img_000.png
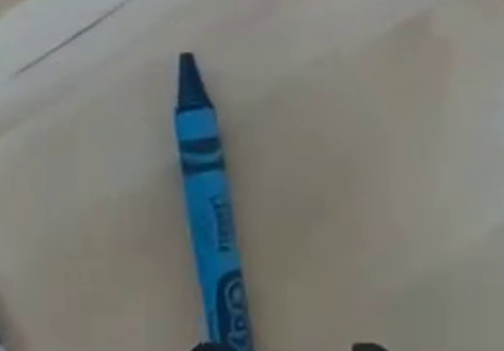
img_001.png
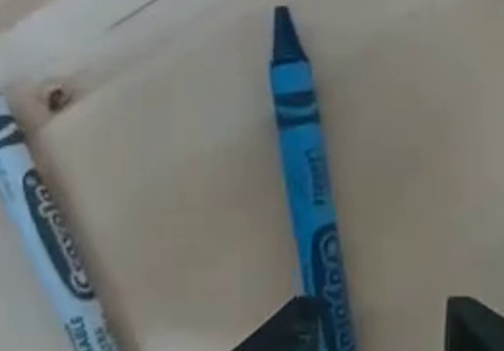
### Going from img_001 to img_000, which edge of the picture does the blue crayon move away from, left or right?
right

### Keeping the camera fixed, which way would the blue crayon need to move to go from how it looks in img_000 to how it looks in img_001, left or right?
right

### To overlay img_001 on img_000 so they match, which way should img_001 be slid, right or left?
left

